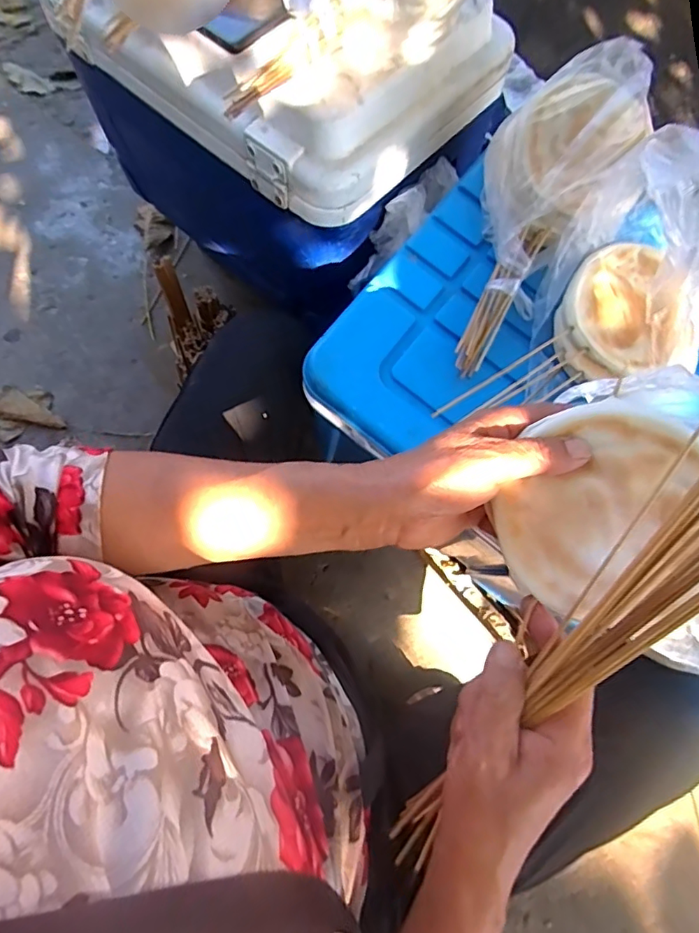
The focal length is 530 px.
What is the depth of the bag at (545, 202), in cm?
47.6
